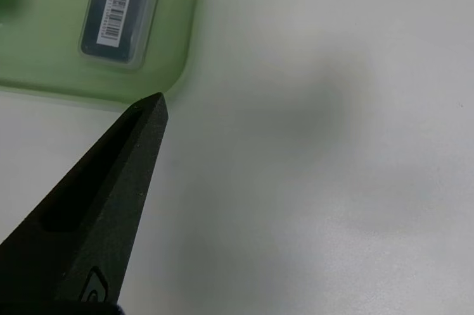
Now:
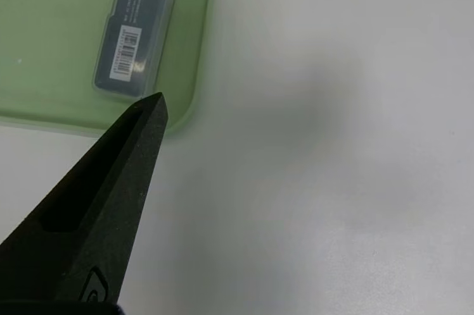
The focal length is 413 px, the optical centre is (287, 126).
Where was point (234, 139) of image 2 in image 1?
[227, 111]
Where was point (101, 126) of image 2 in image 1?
[87, 96]
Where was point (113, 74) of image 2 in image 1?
[100, 40]
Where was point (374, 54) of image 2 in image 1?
[377, 24]
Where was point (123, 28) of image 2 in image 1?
out of view
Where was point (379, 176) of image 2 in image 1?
[379, 152]
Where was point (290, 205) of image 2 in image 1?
[286, 180]
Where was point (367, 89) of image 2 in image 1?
[369, 61]
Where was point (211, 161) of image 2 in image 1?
[204, 134]
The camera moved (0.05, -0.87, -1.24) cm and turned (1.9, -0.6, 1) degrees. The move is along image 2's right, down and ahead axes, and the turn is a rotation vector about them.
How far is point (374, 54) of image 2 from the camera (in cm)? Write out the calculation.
In image 1: (377, 24)
Lens distortion: small
Without the rotation = (377, 24) rotated by (-1.9, 0.6, -1) degrees = (379, 37)
Disparity in y = 37 - 54 = -17 px
Pixels from centre = 37 - 126 = -89 px
Depth = (focal length * move down - pixels from centre * move ahead) / disparity = (413 * (-0.87) - (-89) * (-1.24)) / (-17) = (-359.31 - 110.36) / (-17) = -469.67 / (-17) = 27.6 cm
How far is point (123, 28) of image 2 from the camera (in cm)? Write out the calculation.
In image 1: out of view, so can't triangulate
Estimated depth: about 25.4 cm
